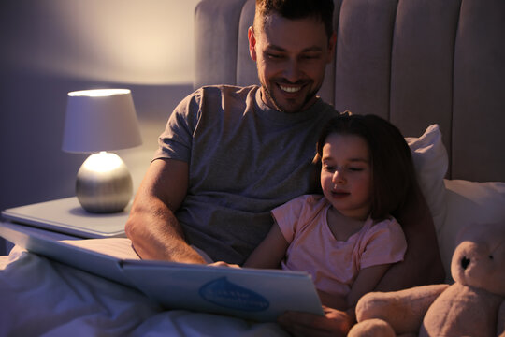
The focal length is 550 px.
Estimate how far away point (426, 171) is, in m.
1.327
